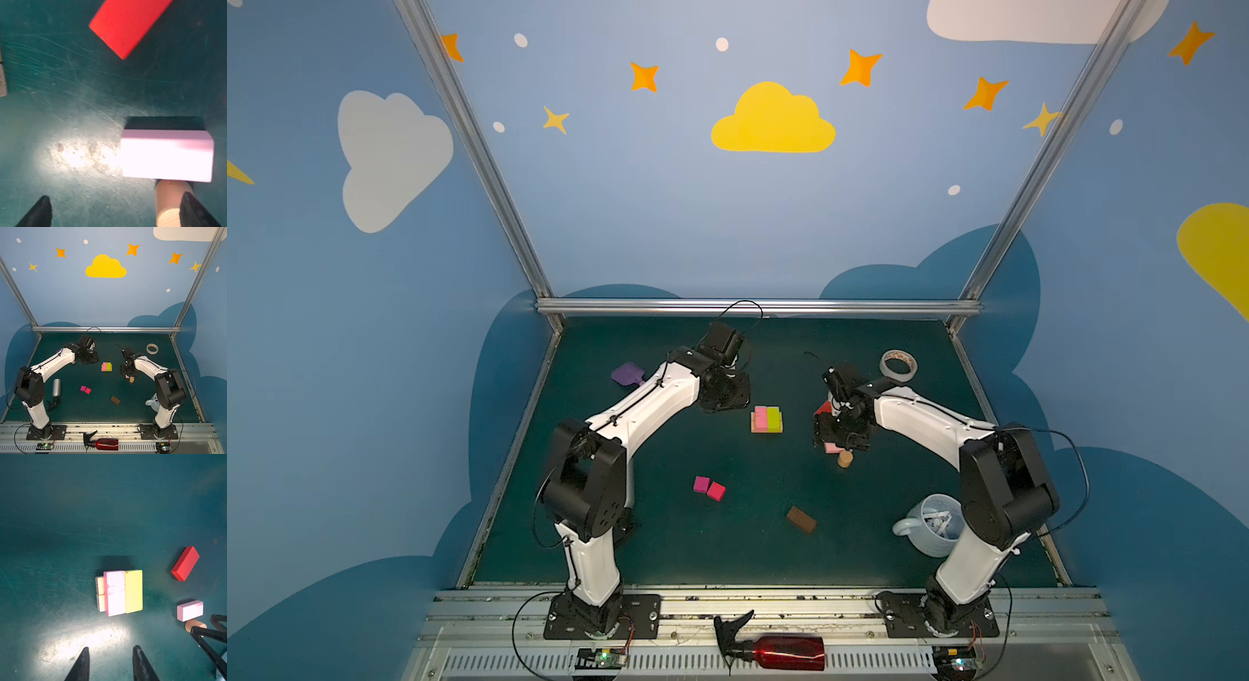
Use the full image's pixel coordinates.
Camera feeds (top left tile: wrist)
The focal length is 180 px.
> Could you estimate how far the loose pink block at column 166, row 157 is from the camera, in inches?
5 in
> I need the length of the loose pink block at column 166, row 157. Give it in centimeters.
6 cm
